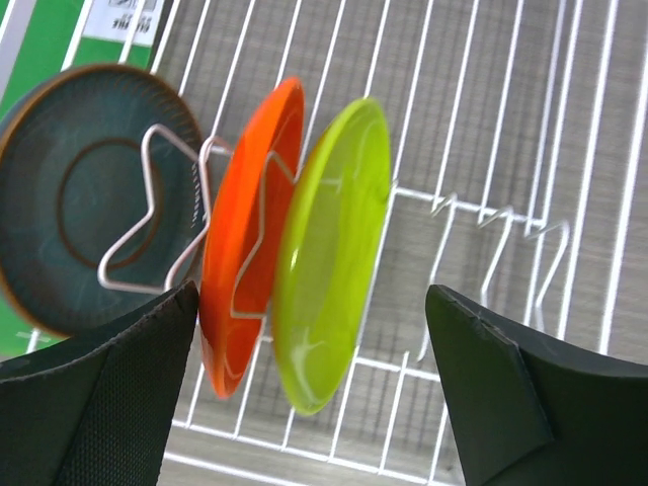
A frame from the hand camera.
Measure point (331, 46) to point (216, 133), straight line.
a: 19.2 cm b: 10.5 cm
b
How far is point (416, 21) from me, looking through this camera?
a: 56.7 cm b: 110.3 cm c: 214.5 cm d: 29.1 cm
d
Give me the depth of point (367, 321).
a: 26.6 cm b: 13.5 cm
a
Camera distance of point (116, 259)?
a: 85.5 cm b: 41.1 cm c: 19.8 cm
c
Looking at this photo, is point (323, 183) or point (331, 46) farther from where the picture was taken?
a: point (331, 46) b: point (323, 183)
a
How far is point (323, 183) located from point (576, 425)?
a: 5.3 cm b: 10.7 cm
b
